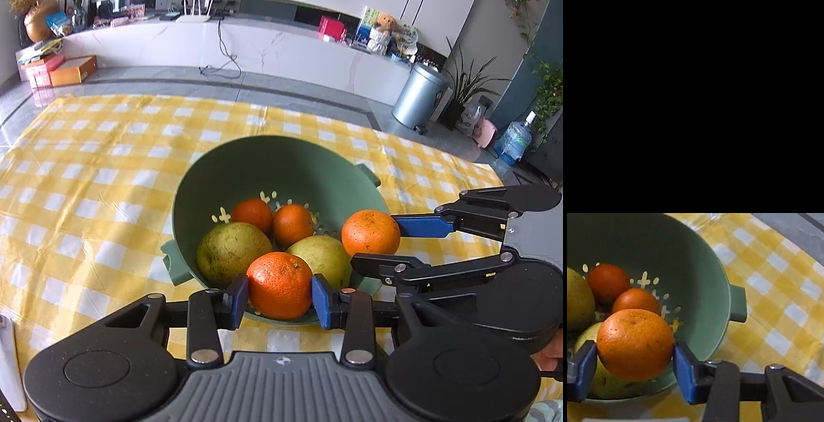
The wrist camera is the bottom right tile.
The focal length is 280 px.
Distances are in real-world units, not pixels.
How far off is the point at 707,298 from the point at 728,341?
0.219 feet

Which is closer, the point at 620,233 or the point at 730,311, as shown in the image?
the point at 730,311

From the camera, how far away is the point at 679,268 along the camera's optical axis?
289 mm

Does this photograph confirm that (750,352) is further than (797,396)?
Yes

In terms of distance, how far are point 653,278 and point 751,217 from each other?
22.6 cm

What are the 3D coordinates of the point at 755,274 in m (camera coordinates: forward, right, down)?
(0.372, 0.081, -0.055)

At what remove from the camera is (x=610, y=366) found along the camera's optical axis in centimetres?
13.7

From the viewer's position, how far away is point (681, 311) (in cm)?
29.6

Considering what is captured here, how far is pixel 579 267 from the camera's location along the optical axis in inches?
11.37

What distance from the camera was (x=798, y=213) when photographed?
4.217 feet

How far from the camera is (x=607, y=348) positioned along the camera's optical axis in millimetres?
135

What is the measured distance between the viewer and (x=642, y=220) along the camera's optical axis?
0.275 m

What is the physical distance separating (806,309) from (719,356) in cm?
14.8

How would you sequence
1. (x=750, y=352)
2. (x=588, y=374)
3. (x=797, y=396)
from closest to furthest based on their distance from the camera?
(x=797, y=396), (x=588, y=374), (x=750, y=352)

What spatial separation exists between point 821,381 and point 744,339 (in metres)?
0.109

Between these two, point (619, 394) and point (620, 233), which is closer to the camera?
point (619, 394)

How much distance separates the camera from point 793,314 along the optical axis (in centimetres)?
35.3

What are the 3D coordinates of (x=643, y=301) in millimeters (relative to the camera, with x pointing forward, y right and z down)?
(254, -47, -14)

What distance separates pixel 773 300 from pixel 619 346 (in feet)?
0.864

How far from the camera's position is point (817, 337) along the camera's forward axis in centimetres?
34.3

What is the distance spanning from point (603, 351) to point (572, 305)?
0.108 metres

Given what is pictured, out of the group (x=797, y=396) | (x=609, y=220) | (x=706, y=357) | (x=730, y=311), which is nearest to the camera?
(x=797, y=396)

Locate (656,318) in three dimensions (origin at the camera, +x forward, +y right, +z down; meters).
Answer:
(0.147, -0.020, 0.001)
